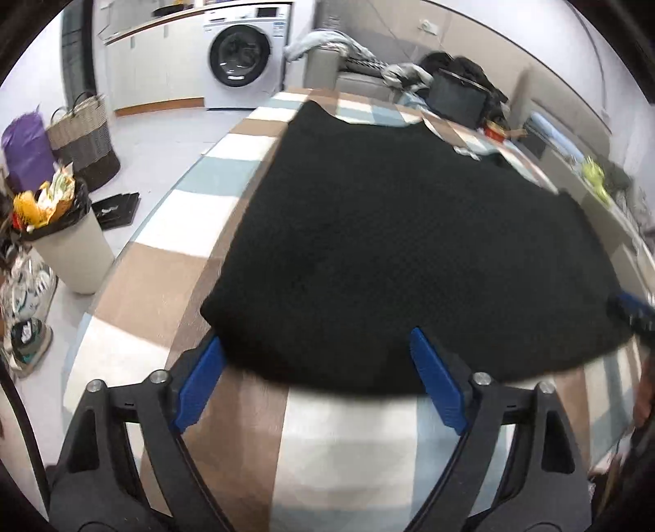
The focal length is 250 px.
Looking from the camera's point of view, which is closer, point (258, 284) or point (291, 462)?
point (291, 462)

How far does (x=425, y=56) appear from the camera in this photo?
4.547 feet

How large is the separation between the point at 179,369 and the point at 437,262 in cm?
14.7

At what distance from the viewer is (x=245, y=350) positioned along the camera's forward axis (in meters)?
0.102

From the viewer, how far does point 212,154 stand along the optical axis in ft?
0.751

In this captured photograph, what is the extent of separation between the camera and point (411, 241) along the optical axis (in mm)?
154

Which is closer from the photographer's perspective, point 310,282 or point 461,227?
point 310,282

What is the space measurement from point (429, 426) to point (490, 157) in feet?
1.379

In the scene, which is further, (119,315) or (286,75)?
(286,75)

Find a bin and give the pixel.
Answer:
(73,249)

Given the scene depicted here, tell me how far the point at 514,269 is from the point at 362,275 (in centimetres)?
13.4

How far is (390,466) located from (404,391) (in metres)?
0.038

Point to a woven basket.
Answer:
(83,138)

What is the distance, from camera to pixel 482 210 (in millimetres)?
200

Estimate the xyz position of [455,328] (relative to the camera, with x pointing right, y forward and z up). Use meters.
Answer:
(0.075, 0.122, -0.039)

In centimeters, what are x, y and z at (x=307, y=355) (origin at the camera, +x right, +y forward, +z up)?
(-0.6, 10.4, -4.3)

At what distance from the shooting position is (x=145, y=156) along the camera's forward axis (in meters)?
1.051

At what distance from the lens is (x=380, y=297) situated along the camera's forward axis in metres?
0.128

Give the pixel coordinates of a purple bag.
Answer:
(24,151)

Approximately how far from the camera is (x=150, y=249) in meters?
0.141
